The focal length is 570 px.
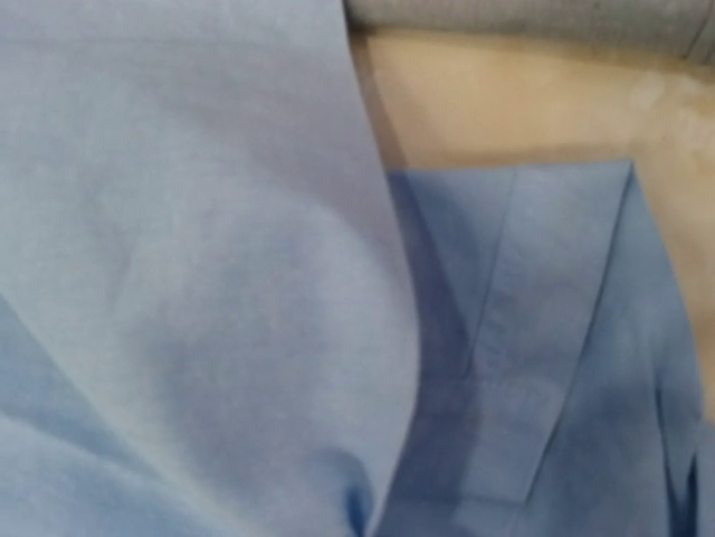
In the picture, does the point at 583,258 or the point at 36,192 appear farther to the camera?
the point at 36,192

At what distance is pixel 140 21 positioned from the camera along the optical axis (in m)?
0.17

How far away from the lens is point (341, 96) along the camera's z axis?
0.16 metres

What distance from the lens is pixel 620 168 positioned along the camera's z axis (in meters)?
0.13

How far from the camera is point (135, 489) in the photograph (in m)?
0.14

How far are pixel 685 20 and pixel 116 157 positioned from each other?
165 mm

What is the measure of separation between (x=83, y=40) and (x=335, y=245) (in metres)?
0.12

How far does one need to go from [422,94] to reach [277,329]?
7.9cm

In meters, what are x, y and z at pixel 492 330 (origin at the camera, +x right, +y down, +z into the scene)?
(0.034, 0.015, 0.137)

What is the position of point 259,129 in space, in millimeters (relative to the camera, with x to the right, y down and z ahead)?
(-25, -38, 152)

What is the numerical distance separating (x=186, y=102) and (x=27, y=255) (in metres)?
0.07

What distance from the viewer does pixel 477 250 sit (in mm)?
141

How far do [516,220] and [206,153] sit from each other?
0.08 m

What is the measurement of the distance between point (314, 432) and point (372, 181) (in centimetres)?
6.5

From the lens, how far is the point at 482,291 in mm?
139

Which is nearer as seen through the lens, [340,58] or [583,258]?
[583,258]

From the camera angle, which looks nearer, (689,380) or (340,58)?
(689,380)

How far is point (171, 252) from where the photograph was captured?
0.15 meters

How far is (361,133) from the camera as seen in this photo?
15.4cm

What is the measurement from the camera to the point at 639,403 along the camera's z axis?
124mm

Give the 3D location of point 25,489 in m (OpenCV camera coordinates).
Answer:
(-0.094, 0.063, 0.145)
